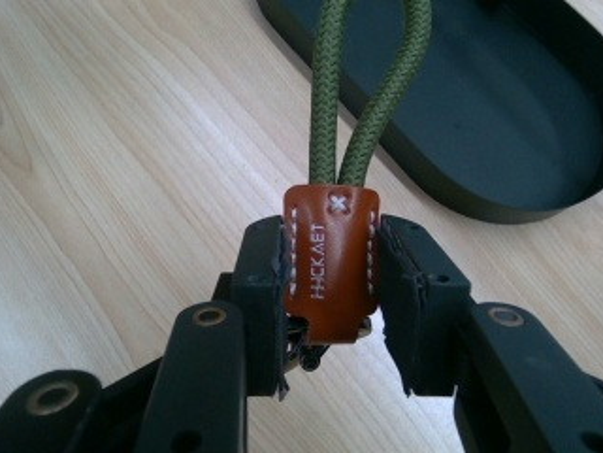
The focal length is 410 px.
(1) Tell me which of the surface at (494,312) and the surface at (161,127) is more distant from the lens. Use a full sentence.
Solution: Ranking the surface at (494,312) and the surface at (161,127) by depth, the farther comes out as the surface at (161,127).
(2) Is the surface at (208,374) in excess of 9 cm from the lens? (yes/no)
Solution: No.
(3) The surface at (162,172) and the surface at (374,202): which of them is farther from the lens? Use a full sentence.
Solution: Depth comparison of the surface at (162,172) and the surface at (374,202): the farther is the surface at (162,172).
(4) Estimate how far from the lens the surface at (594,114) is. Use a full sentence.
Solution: The camera is separated from the surface at (594,114) by 28.1 cm.
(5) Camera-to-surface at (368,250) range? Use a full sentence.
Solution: Seen from the camera, the surface at (368,250) lies at a depth of 10.0 cm.
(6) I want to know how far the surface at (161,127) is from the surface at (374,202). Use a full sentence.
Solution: From the surface at (161,127) to the surface at (374,202) it is 20.0 cm.
